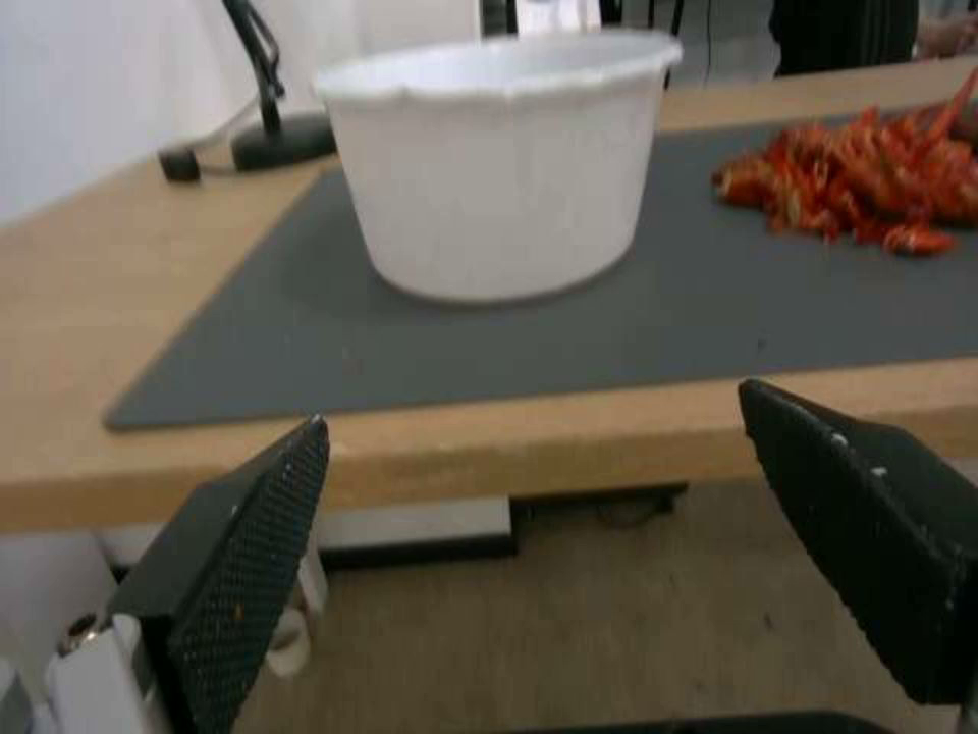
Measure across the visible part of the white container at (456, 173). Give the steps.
Real size ≈ 18.0 cm
Opposite edges: (351, 185), (648, 154)
Size in the image = √((648 - 351)² + (185 - 154)²) = 299 px
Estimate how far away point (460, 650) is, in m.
0.998
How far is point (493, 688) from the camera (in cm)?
95.2
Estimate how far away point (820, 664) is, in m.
1.010
